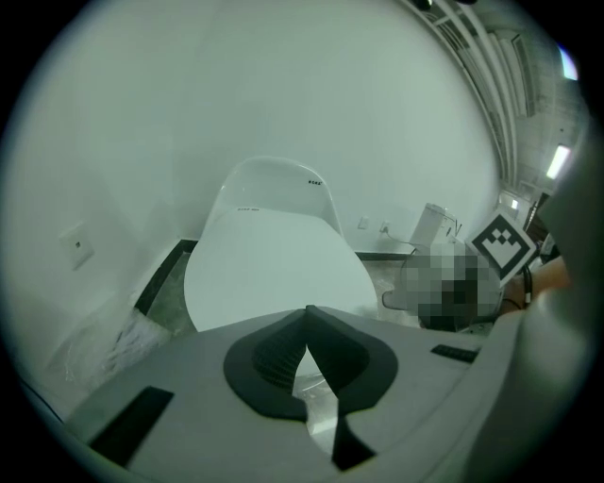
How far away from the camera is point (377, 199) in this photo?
2.948 ft

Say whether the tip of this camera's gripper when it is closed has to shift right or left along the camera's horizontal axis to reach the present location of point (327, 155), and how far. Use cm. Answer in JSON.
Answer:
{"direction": "right", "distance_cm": 12.4}

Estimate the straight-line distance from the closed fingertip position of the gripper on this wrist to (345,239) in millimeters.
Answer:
949

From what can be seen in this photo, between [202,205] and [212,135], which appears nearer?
[212,135]

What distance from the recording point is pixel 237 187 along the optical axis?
0.389 metres

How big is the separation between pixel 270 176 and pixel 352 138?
0.579 metres

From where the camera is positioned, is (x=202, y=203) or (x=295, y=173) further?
(x=202, y=203)

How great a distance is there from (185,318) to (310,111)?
1097mm

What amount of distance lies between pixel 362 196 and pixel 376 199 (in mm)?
118

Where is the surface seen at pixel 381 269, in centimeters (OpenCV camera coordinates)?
(66.3, 23.6, 109.1)

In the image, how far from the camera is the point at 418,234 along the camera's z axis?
0.787 meters

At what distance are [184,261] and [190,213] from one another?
0.930 feet

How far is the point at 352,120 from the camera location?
2.012ft

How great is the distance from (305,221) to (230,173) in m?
0.267

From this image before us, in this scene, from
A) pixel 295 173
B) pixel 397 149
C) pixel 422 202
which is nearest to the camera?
pixel 295 173

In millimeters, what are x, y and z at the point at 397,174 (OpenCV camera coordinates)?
(666, -465, 835)

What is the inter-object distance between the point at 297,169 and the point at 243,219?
0.258 m

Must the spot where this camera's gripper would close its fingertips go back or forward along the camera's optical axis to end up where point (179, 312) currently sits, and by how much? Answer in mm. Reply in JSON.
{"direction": "forward", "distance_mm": 339}

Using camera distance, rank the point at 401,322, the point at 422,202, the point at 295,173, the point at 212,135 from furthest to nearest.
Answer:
the point at 422,202 → the point at 401,322 → the point at 212,135 → the point at 295,173

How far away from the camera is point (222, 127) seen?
511mm

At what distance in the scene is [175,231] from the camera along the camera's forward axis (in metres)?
0.666

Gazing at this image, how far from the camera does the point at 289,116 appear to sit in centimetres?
55.6

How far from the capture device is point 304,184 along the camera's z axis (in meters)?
0.467

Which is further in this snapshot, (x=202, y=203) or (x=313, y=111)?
(x=202, y=203)

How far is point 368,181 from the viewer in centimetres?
81.7

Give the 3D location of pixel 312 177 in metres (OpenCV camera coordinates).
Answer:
(0.036, -0.221, 0.470)

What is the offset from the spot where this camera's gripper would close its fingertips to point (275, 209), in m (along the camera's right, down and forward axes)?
(-0.098, -0.156, 0.345)
